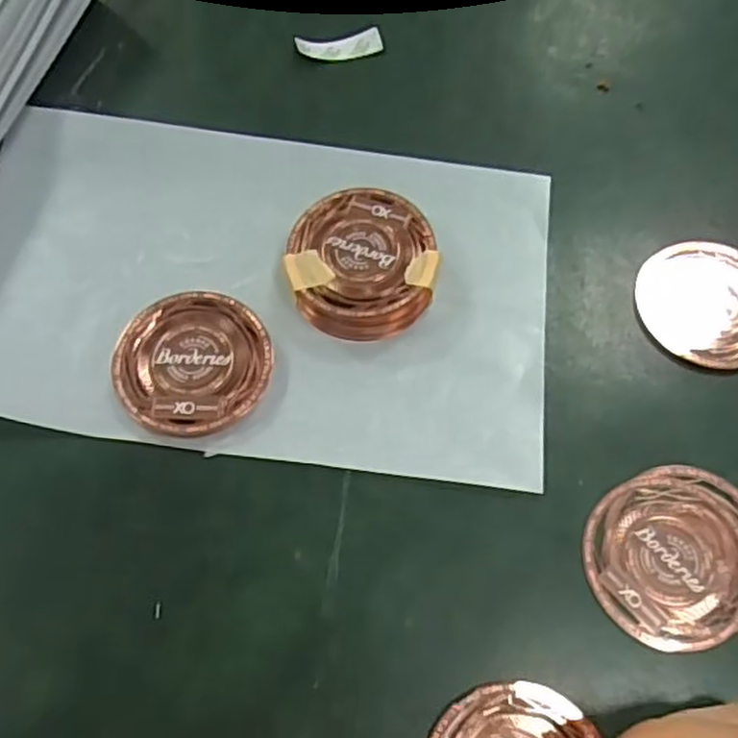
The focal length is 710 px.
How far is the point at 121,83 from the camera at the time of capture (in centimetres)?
34.8

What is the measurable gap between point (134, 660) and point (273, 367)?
11.6 cm

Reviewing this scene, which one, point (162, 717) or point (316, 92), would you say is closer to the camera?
point (162, 717)

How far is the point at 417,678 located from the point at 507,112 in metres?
0.256

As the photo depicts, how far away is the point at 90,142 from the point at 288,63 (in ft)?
0.345

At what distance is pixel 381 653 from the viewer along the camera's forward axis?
0.791 feet

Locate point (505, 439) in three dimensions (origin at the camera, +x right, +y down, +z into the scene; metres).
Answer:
(0.053, 0.027, 0.274)

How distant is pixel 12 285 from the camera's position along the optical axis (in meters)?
0.293

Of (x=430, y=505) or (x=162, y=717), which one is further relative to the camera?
(x=430, y=505)

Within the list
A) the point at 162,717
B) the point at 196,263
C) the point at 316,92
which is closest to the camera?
the point at 162,717

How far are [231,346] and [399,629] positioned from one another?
4.88 inches

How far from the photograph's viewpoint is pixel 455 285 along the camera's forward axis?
0.998 ft

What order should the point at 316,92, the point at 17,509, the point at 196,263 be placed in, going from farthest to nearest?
the point at 316,92, the point at 196,263, the point at 17,509

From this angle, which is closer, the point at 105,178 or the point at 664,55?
the point at 105,178

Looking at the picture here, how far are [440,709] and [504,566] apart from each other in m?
0.053

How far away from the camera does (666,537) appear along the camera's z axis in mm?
261

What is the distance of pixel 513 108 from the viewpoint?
34.3 cm

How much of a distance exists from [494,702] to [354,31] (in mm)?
314

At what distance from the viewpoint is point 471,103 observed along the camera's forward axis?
1.132 ft

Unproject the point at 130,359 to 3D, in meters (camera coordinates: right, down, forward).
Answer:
(-0.093, -0.004, 0.275)

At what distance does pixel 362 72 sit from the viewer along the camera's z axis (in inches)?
14.03

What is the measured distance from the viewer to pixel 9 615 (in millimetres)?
241

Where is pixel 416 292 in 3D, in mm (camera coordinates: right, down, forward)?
(19, -30, 281)
